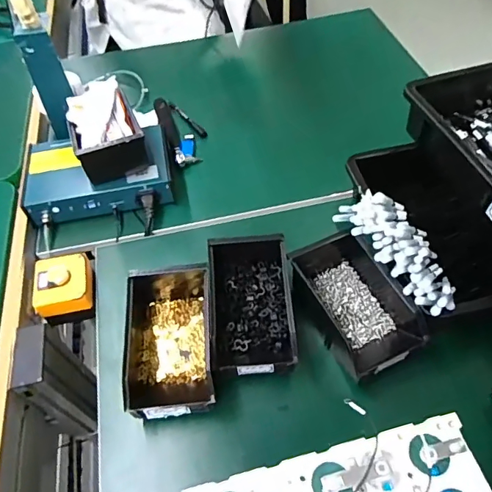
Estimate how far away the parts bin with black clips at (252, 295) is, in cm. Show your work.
Opposite edges: (246, 236), (255, 374)
Actual size ≈ 17.9 cm
Size in the image = sqrt((255 - 246)^2 + (374 - 236)^2) = 138 px
Focal length ≈ 440 px
Depth = focal length * actual size / size in the image = 440 * 17.9 / 138 = 57.1 cm
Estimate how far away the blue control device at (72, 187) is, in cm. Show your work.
Opposite edges: (23, 188), (170, 166)
Actual size ≈ 24.7 cm
Size in the image = sqrt((170 - 23)^2 + (188 - 166)^2) = 149 px
Depth = focal length * actual size / size in the image = 440 * 24.7 / 149 = 72.9 cm
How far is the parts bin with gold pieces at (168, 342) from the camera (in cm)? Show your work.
Opposite edges: (160, 270), (168, 418)
Actual size ≈ 18.6 cm
Size in the image = sqrt((168 - 160)^2 + (418 - 270)^2) = 148 px
Depth = focal length * actual size / size in the image = 440 * 18.6 / 148 = 55.3 cm
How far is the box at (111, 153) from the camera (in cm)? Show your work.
Opposite edges: (115, 99), (149, 164)
Actual size ≈ 11.7 cm
Size in the image = sqrt((149 - 115)^2 + (164 - 99)^2) = 73 px
Depth = focal length * actual size / size in the image = 440 * 11.7 / 73 = 70.5 cm
